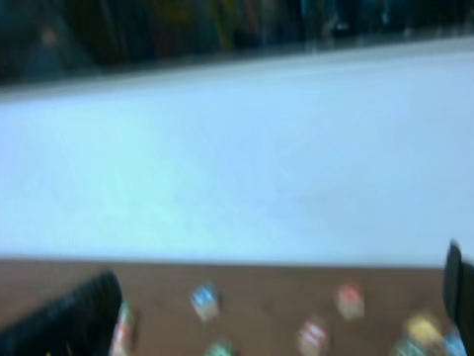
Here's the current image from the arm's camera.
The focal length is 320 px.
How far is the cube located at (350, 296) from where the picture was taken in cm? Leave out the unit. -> 50.8
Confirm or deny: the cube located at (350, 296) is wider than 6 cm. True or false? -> false
